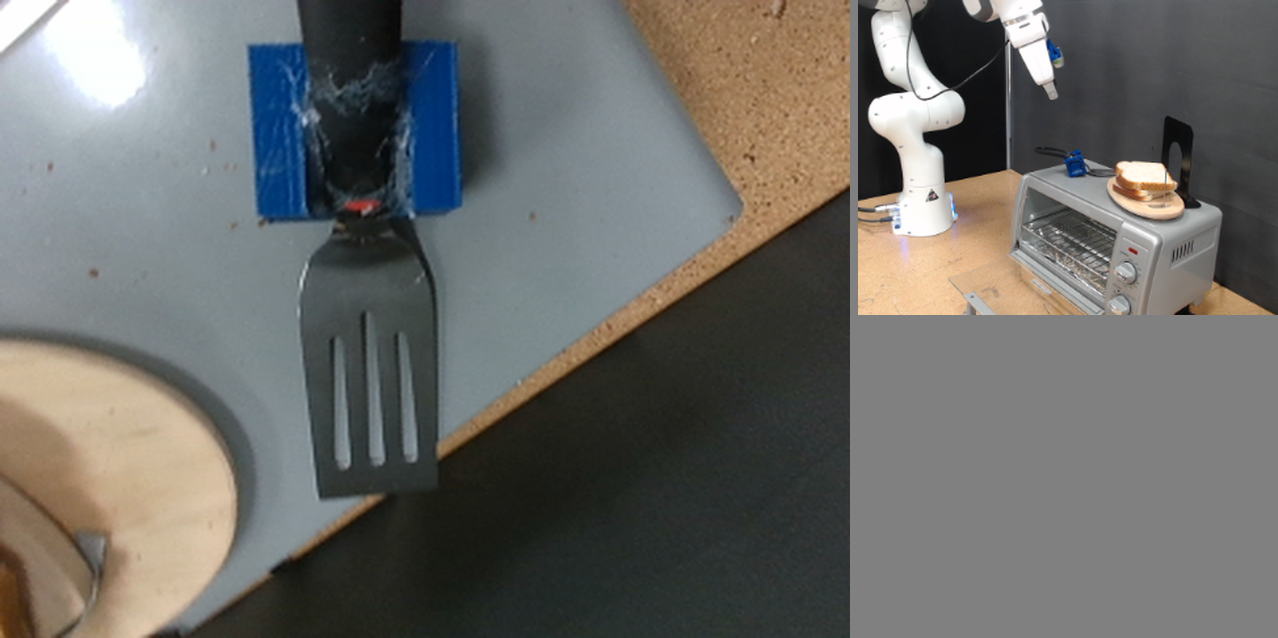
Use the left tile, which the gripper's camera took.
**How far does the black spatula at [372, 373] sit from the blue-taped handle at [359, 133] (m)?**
0.097

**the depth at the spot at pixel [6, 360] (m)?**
0.236

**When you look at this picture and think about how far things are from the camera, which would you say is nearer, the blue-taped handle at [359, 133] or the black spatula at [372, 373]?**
blue-taped handle

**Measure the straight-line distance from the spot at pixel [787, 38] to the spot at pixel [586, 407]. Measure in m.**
0.250

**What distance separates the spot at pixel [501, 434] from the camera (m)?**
0.531

